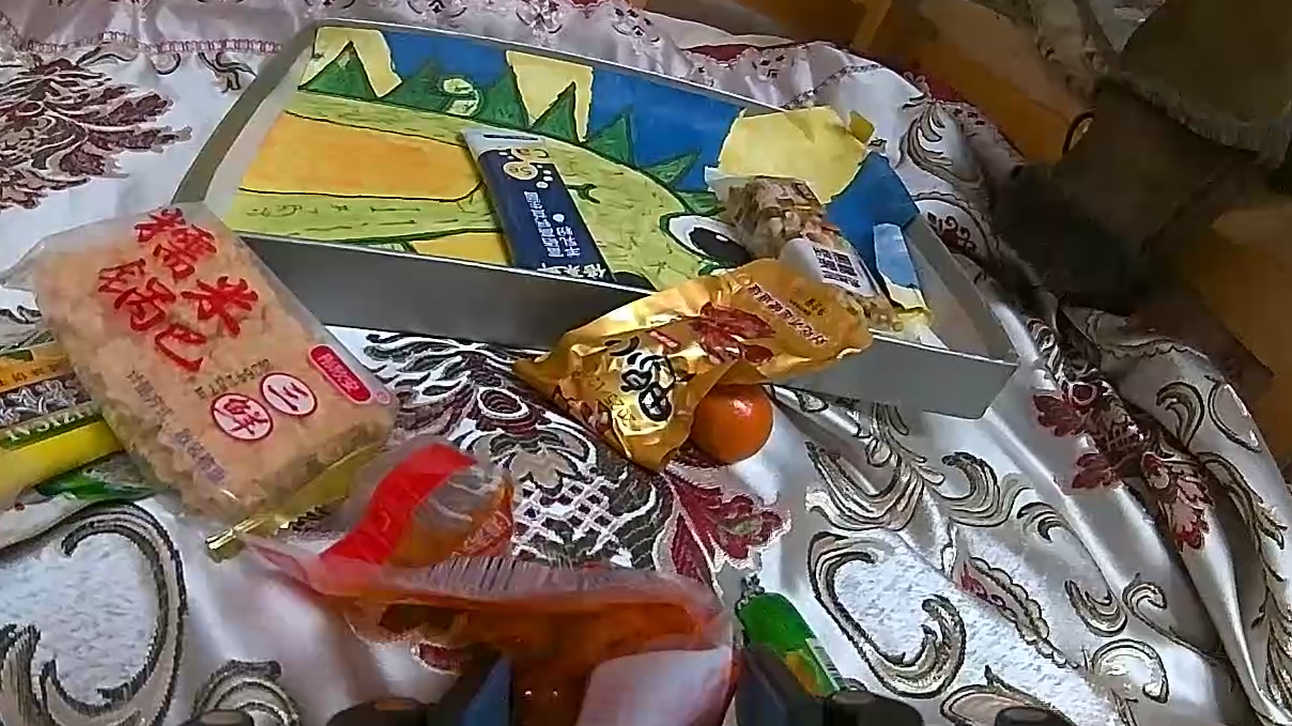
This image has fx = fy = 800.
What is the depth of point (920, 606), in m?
0.251
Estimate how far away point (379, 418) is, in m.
0.208
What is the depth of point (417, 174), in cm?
34.5
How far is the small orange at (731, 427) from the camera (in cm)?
26.3
